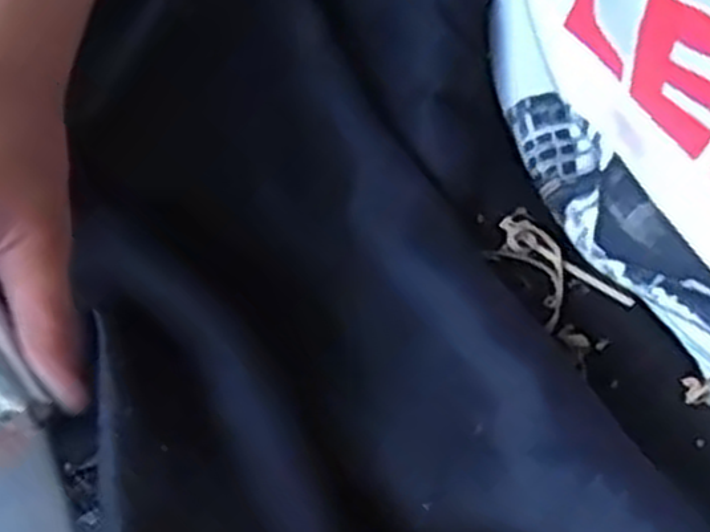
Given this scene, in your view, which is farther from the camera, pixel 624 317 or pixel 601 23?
pixel 624 317

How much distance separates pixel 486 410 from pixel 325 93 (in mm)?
130

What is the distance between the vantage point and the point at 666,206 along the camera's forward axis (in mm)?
316

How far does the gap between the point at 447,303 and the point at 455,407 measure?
0.034 metres

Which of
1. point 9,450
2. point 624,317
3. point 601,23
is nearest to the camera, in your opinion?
point 9,450

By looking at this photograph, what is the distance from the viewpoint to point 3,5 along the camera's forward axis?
0.282m

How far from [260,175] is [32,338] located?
12.9 cm

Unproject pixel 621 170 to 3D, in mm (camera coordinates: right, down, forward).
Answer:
(78, -27, 325)

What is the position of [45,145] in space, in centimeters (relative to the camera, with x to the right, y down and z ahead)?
(-9.1, -3.6, 29.0)

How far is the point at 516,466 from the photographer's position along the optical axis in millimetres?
308

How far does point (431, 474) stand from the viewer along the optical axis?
330 mm

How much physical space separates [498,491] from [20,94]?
0.186 m

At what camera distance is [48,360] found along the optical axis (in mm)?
265

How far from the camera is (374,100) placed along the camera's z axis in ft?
1.227

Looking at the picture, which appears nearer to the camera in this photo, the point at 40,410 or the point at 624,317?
the point at 40,410

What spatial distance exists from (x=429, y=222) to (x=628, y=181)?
0.063 metres

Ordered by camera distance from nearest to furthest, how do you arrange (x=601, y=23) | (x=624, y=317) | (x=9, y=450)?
(x=9, y=450) → (x=601, y=23) → (x=624, y=317)

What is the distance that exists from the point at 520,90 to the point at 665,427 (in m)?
0.128

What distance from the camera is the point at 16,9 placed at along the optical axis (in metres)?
0.286

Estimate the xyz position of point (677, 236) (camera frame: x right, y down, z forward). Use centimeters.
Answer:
(9.2, -0.7, 31.3)

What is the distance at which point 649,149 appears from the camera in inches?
12.70

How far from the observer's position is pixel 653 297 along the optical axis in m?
0.333
